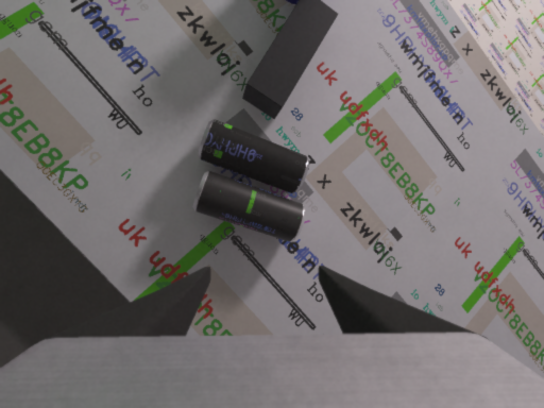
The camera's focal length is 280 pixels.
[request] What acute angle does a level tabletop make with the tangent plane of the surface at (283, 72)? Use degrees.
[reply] 0
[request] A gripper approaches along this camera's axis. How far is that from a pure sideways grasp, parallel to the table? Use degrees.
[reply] 77
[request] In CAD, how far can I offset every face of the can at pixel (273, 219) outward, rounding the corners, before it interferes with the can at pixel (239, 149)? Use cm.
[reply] 0.9
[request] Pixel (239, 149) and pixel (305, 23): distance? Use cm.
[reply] 19.3
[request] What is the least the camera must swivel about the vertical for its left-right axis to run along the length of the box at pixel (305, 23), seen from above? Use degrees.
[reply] 60
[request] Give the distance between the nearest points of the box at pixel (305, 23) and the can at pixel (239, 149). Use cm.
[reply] 4.2
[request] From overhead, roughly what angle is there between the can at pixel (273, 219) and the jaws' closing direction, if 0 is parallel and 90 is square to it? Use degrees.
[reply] 18
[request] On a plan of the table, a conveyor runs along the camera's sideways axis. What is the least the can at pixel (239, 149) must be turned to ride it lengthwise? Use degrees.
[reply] 19
